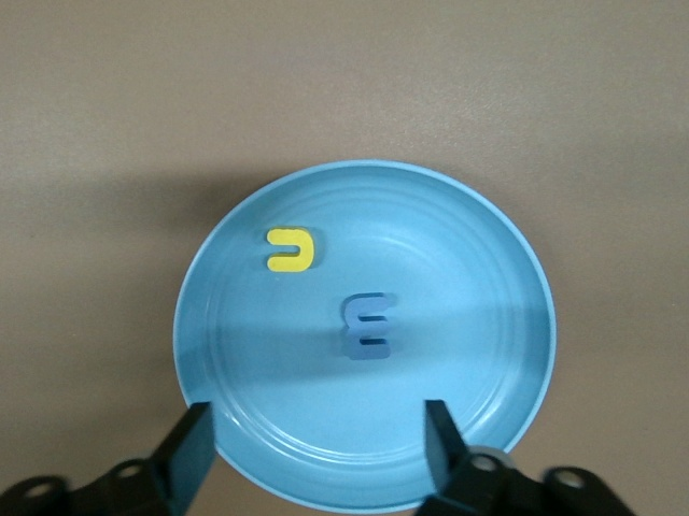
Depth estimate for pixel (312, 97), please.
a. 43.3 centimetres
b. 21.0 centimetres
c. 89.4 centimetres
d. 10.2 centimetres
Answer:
b
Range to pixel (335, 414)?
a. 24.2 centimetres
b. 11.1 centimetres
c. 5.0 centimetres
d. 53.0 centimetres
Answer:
a
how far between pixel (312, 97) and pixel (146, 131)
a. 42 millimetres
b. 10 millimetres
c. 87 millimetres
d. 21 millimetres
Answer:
c
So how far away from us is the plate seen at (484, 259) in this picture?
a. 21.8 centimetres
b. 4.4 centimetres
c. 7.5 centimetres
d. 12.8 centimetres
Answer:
a
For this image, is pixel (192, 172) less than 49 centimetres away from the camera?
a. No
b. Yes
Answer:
b
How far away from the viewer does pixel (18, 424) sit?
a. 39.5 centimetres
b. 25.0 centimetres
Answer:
b
